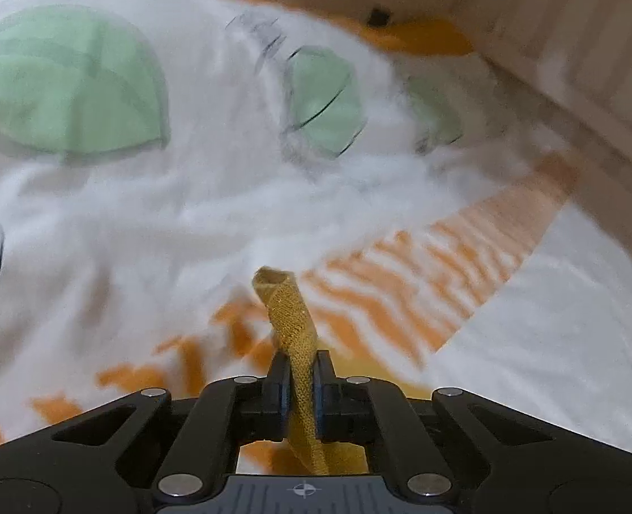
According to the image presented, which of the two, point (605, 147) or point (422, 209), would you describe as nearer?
point (422, 209)

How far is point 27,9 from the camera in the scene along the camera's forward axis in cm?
19.8

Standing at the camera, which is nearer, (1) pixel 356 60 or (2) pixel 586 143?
(1) pixel 356 60

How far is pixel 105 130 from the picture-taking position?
0.216m

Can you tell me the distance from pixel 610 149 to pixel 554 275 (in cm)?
73.5

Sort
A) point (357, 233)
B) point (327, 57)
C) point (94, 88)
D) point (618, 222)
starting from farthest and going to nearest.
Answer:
point (618, 222)
point (327, 57)
point (357, 233)
point (94, 88)

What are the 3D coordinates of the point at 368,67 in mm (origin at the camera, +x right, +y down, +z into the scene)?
(66, -231, 475)

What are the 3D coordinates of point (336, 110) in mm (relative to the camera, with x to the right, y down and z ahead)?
(21, -143, 395)

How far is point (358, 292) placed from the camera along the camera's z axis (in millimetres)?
270

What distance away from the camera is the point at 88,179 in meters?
0.204

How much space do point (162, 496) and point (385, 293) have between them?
0.239 m

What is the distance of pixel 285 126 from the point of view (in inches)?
13.20

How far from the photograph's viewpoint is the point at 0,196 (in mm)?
165

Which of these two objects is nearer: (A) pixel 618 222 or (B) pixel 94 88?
(B) pixel 94 88

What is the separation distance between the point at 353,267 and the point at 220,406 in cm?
21.2

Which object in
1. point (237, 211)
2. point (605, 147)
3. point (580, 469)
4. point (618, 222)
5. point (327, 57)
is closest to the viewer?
point (580, 469)

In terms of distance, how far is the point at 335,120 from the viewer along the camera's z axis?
39.4 centimetres

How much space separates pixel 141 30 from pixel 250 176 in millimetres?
136

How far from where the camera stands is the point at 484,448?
67 millimetres

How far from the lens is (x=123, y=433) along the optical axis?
70 mm

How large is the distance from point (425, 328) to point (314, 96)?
230 mm

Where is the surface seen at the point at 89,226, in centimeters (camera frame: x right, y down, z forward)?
(-11.5, -1.6, 19.3)

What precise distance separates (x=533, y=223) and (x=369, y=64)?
33.2 cm
